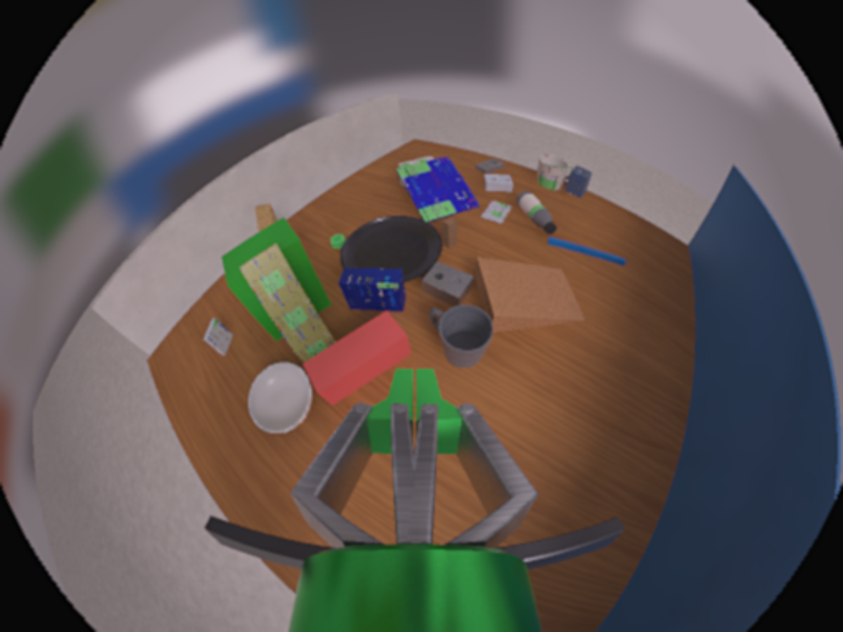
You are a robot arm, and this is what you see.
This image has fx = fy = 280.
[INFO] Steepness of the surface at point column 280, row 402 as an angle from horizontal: 0°
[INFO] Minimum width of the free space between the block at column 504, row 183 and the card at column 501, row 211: 2 inches
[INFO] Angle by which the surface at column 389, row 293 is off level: 89°
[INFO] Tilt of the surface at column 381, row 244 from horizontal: 0°
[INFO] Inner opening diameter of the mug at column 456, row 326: 3 inches
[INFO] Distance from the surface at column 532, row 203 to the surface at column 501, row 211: 3 inches
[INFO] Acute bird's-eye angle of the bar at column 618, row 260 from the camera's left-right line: 18°
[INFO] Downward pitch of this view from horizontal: 56°
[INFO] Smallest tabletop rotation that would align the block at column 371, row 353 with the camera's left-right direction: 36°
